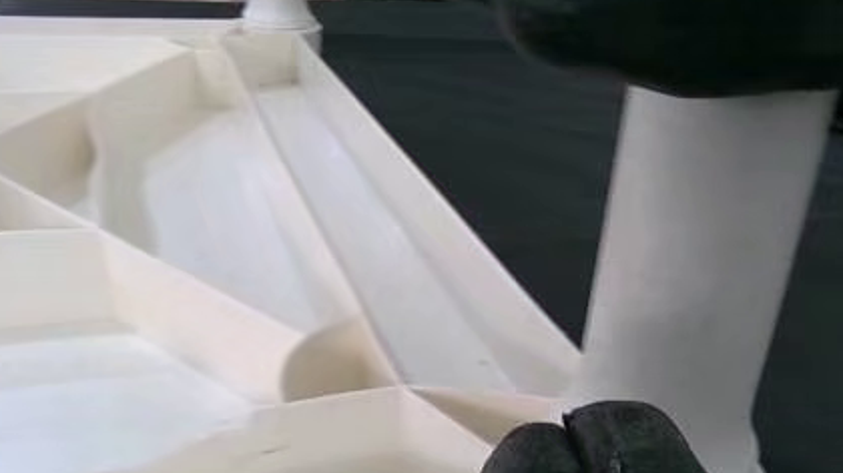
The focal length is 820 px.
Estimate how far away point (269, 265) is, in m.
0.281
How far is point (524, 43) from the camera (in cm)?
9.6
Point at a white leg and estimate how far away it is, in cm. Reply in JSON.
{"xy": [713, 175], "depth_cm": 14.7}
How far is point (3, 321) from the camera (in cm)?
24.0
